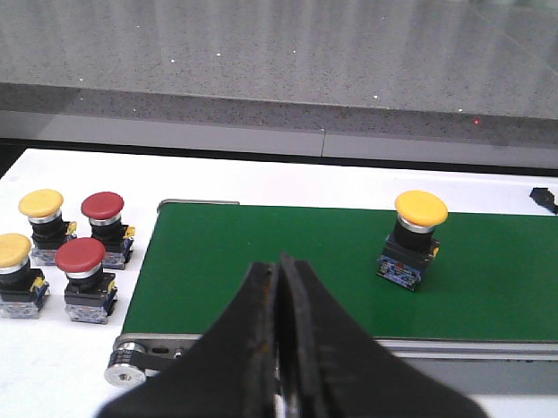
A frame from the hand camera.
(1) Is it the spot at pixel (345, 383) or the spot at pixel (4, 208) that's farther from the camera?
Solution: The spot at pixel (4, 208).
(2) Which of the spot at pixel (184, 243) and the spot at pixel (432, 109) is at the greater distance from the camera?
Solution: The spot at pixel (432, 109).
(3) How long would a straight line from the spot at pixel (432, 109) to the spot at pixel (81, 16) be in meters?
Solution: 0.644 meters.
(4) Distance of the spot at pixel (66, 253) from camera < 0.7 meters? True or false?
Solution: True.
(5) distance camera the spot at pixel (176, 294)
Answer in meters.
Solution: 0.346 meters.
(6) distance camera the spot at pixel (81, 16)
Answer in meters.
Solution: 0.793 meters.
(7) How far off is the spot at pixel (66, 253) from the spot at pixel (345, 383) in meters?
Solution: 0.350 meters.
